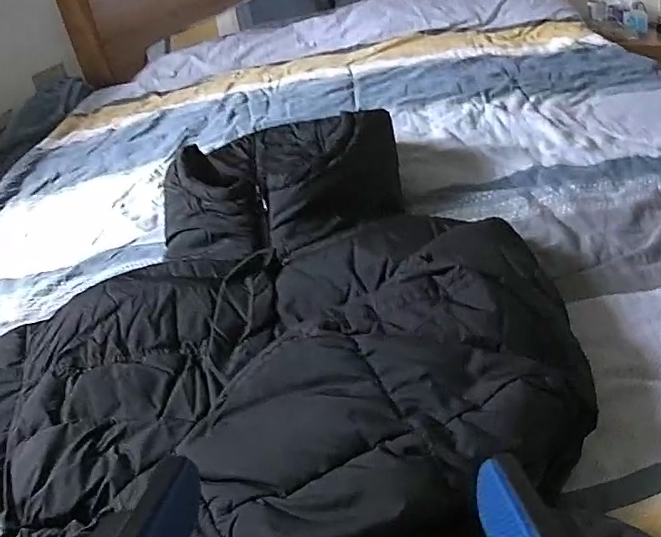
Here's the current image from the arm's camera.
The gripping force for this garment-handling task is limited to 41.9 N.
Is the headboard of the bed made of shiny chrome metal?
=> No, the visible headboard is brown and appears to be wooden.
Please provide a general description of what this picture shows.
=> A black quilted jacket with a high collar lies spread out on a bed with striped bedding, with two gripper fingers visible at the bottom edge.
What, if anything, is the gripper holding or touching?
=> Nothing is clearly held
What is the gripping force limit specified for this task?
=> 41.9 N
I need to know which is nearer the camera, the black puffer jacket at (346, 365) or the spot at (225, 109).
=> the black puffer jacket at (346, 365)
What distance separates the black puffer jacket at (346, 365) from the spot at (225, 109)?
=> roughly 36.8 inches
